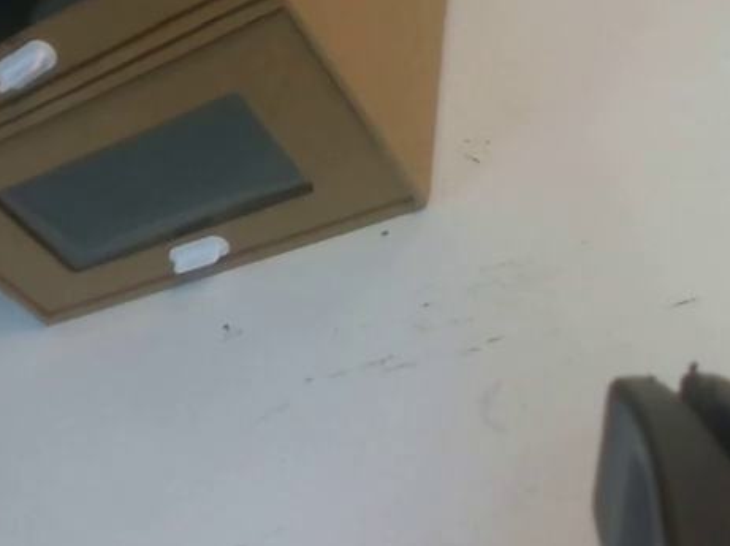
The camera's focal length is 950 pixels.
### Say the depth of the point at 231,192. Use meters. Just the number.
0.511

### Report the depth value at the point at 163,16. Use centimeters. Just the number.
42.4

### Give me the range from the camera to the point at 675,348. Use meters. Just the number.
0.371

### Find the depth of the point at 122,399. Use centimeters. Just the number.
52.7

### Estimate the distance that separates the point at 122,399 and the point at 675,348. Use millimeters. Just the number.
298

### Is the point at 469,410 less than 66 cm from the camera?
yes

